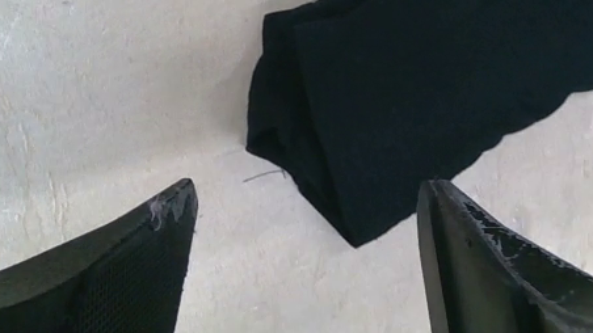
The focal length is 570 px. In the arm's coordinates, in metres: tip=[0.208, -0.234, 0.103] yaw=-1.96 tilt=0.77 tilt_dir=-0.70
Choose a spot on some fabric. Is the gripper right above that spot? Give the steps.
Fabric: pixel (415, 66)
Spot straight below the gripper: (270, 138)
Error right in the picture ≈ 0.060 m
Error up in the picture ≈ 0.029 m
Picture right, in the arm's axes = (cos(yaw), sin(yaw)) = (cos(-1.96), sin(-1.96)) = (-0.379, -0.925)
Picture up, in the arm's axes = (-sin(yaw), cos(yaw)) = (0.925, -0.379)
Move = error right × picture right + error up × picture up = 0.060 × (-0.379, -0.925) + 0.029 × (0.925, -0.379) = (0.004, -0.066) m
Target = tip + move = (0.208, -0.234) + (0.004, -0.066) = (0.212, -0.300) m
Distance to move = √(0.004² + (-0.066)²) = 0.066 m
Lined up (within 0.02 m)? 0.066 ≥ 0.02, so no
